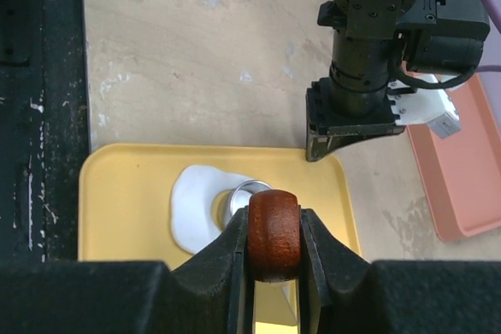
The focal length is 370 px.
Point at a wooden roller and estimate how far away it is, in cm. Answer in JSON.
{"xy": [274, 212], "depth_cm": 10.3}
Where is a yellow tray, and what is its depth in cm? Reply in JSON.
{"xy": [130, 171], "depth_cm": 35.1}
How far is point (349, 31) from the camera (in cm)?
28.9
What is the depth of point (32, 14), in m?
0.349
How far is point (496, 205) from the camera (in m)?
0.661
